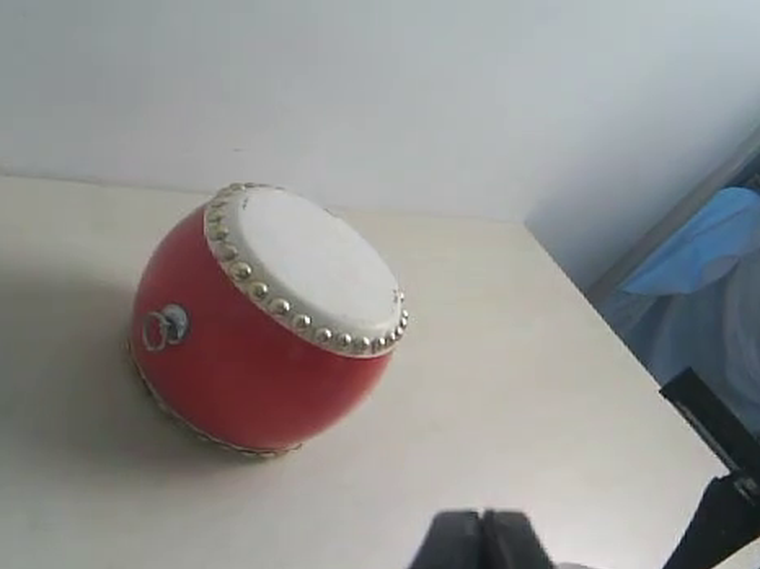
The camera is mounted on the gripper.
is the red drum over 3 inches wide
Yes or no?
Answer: yes
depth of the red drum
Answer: 15.2 inches
